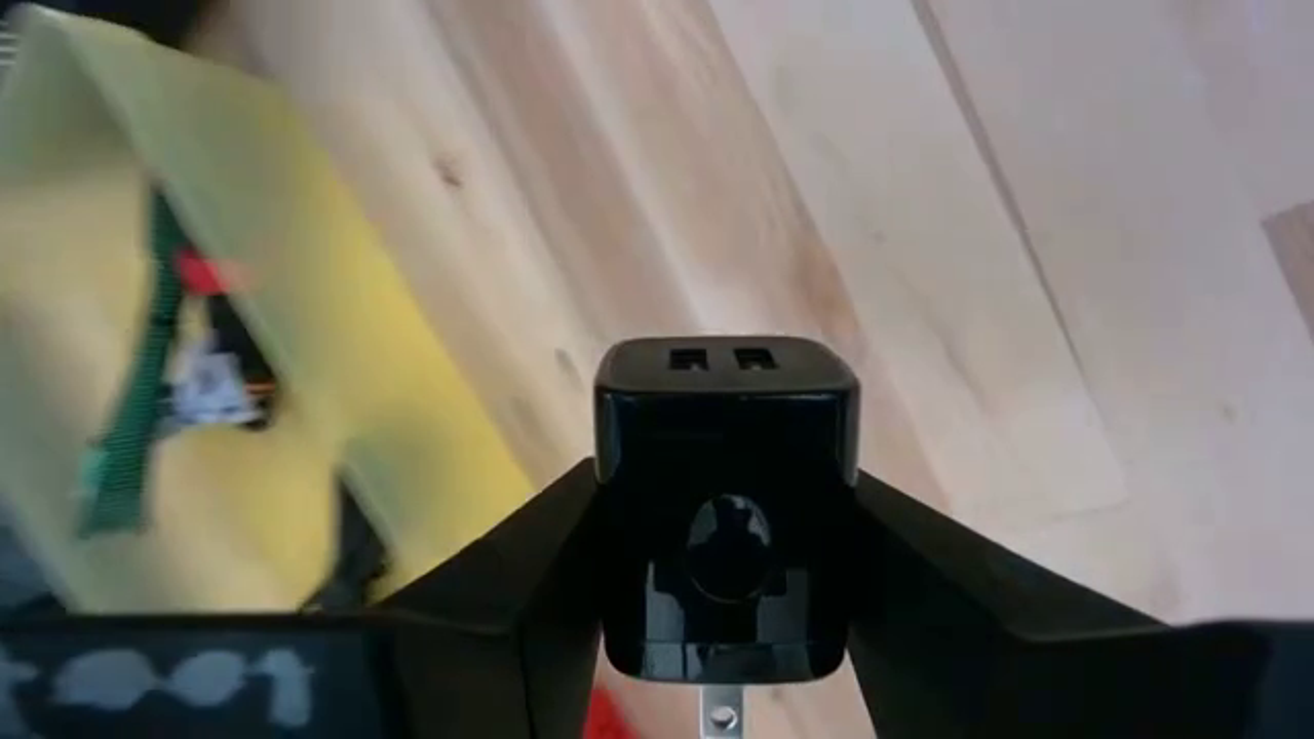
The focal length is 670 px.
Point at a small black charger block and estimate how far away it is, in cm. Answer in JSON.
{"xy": [727, 409], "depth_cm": 7.3}
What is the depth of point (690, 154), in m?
0.192
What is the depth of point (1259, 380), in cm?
15.4
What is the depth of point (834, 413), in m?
0.074
